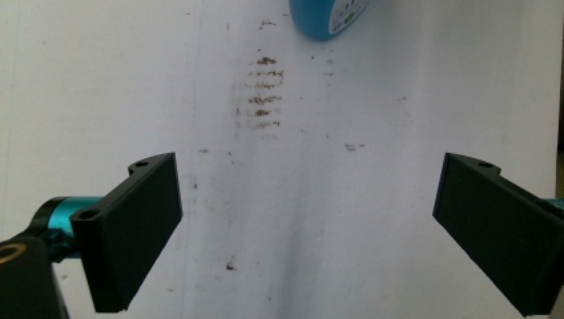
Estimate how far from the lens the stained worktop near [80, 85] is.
26.5 centimeters.
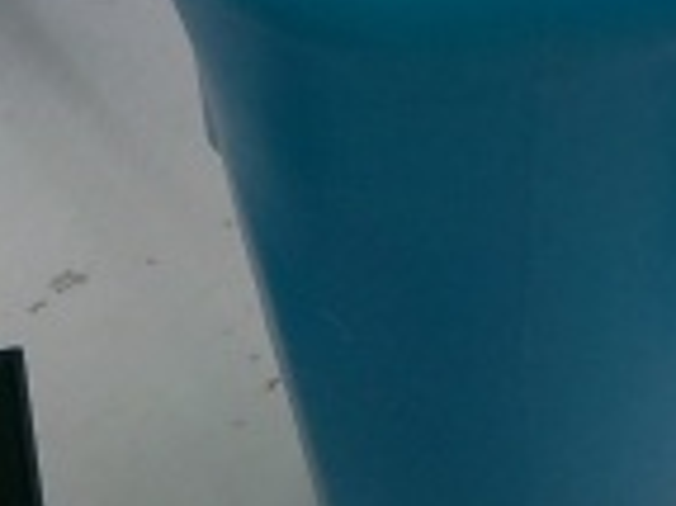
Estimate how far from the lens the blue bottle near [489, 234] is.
6.8 centimeters.
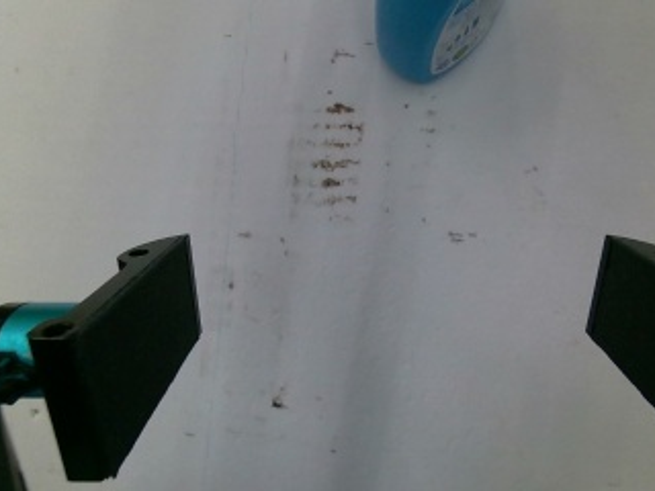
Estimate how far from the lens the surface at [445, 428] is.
25.5 centimeters.
